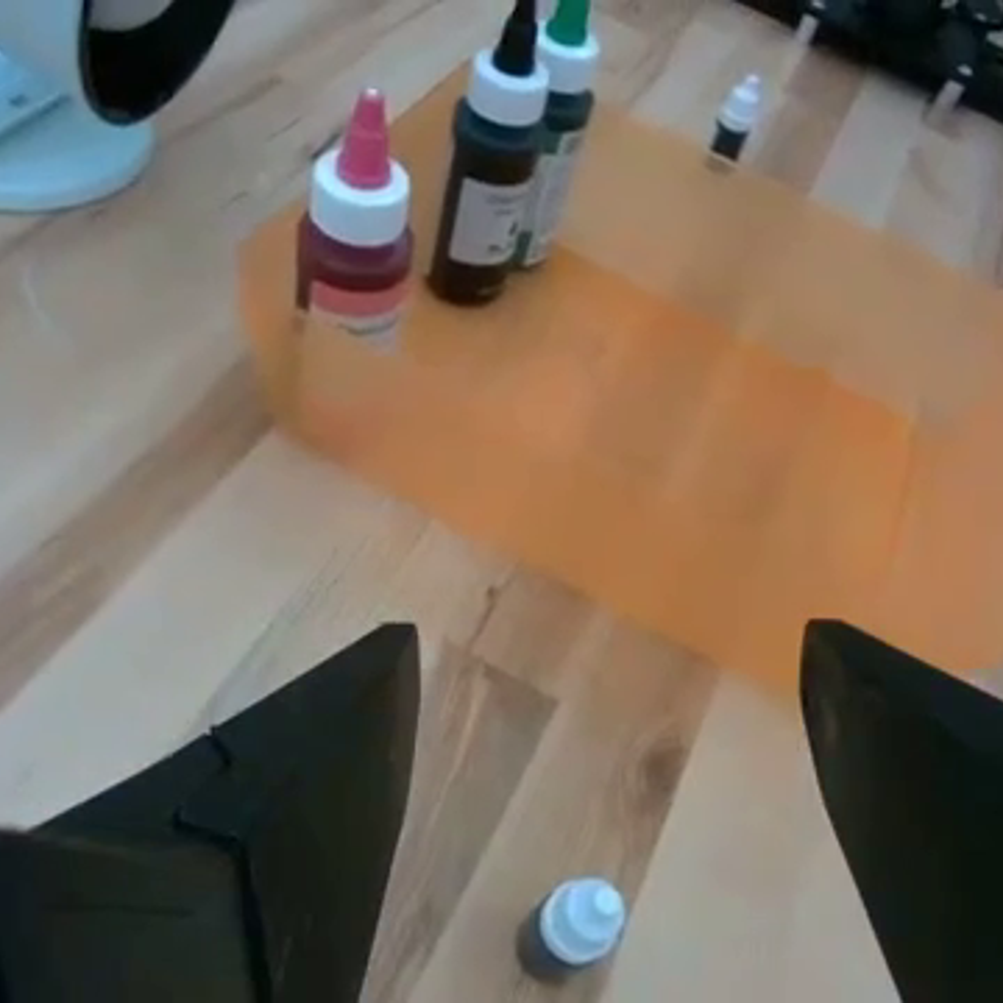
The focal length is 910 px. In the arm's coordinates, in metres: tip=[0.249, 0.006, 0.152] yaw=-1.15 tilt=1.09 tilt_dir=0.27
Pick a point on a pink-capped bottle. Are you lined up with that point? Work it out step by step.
Pink-capped bottle: at (352, 249)
Going straight down, the gripper lands at: (402, 992)
Gap right in the picture ≈ -0.047 m
Gap up in the picture ≈ 0.165 m
Picture right, in the arm's axes = (cos(yaw), sin(yaw)) = (cos(-1.15), sin(-1.15)) = (0.408, -0.913)
Picture up, in the arm's axes = (-sin(yaw), cos(yaw)) = (0.913, 0.408)
Move = gap right * picture right + gap up * picture up = -0.047 * (0.408, -0.913) + 0.165 * (0.913, 0.408) = (0.131, 0.110) m
New position = tip + move = (0.249, 0.006) + (0.131, 0.110) = (0.380, 0.116) m
Length of the move = sqrt(0.131^2 + 0.110^2) = 0.171 m
Lined up (within 0.02 m)? 0.171 >= 0.02, so no
